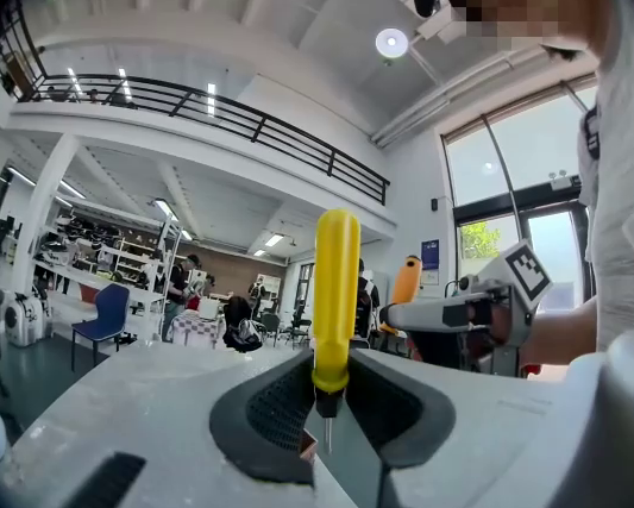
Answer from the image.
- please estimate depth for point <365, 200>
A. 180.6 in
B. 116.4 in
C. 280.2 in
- B
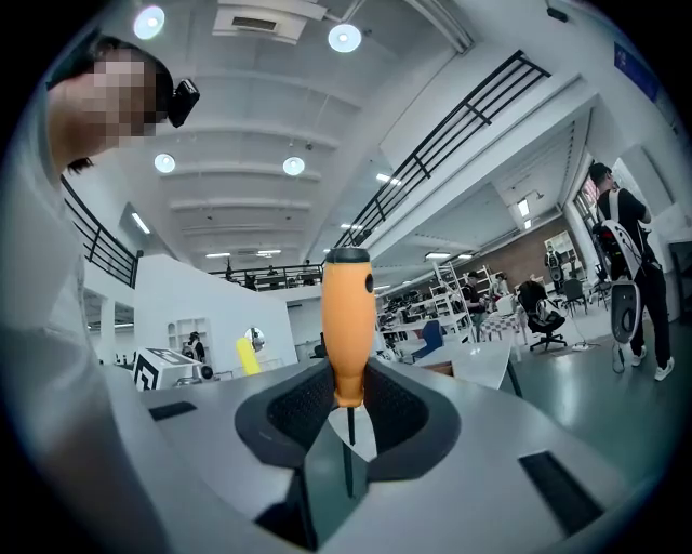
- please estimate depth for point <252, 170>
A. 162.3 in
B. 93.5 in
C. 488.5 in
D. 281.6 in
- A
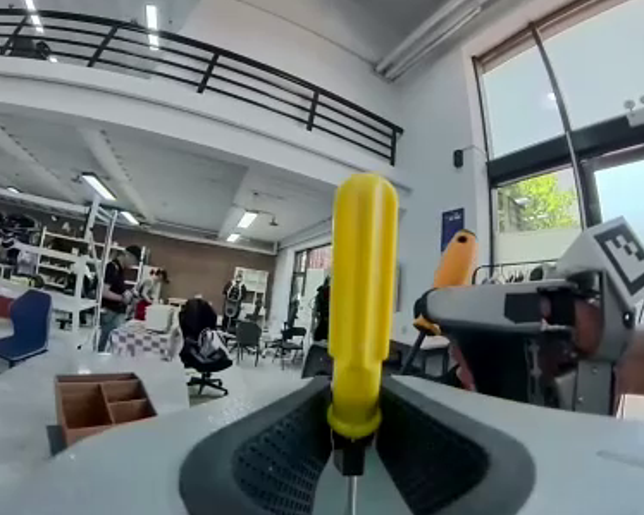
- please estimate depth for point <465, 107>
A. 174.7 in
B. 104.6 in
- B
